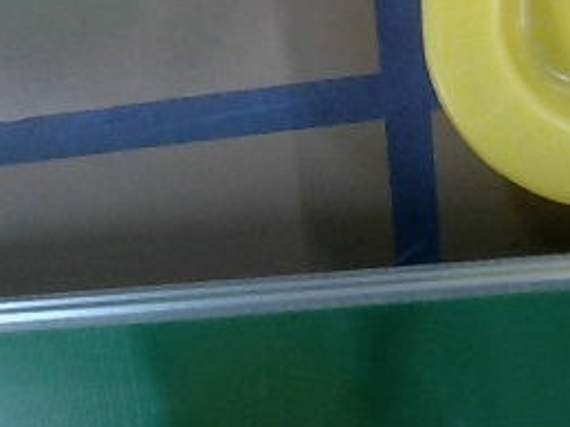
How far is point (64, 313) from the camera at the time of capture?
0.542 ft

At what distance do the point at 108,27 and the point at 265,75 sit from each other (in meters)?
0.04

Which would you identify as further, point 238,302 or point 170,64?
point 170,64

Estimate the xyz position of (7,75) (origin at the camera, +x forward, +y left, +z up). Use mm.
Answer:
(232, 63, 31)

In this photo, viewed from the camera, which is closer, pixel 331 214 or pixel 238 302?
pixel 238 302

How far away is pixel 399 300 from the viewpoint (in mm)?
162

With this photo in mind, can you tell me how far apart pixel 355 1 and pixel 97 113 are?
2.42 inches

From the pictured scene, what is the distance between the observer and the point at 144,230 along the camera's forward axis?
0.23m

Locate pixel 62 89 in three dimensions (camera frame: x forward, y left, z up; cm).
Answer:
(23.2, 5.0, 2.8)

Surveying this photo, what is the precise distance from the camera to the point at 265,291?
16.9 centimetres

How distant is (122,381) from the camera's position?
0.541 feet

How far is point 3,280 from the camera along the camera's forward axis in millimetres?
236

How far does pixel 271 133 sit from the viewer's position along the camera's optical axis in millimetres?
231

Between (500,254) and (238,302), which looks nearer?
(238,302)

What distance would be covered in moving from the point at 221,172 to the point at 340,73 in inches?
1.33

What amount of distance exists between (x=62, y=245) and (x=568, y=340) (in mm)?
121

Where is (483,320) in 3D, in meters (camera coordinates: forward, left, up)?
(0.162, -0.031, -0.017)

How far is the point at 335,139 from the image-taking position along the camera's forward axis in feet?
0.76

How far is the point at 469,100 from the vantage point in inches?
7.82

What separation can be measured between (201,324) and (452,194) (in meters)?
0.09
